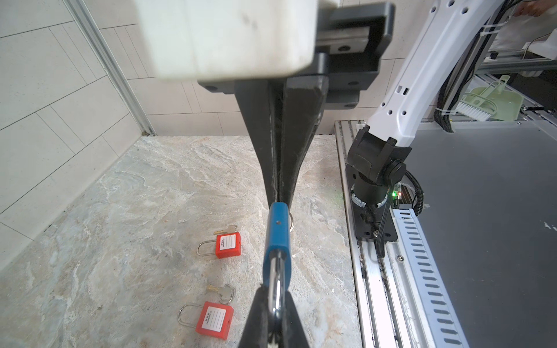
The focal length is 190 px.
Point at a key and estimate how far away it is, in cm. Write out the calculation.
Position in the image: (233, 228)
Edge pixels: (216, 230), (238, 228)
Span in pixels = sqrt((238 - 216)**2 + (230 - 228)**2) = 22 px
True span ~ 4.6 cm
Distance from the camera = focal length * true span / span in pixels = 190 * 4.6 / 22 = 39.7 cm
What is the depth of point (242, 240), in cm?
40.3
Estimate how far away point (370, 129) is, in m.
0.321
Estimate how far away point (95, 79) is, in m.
0.613
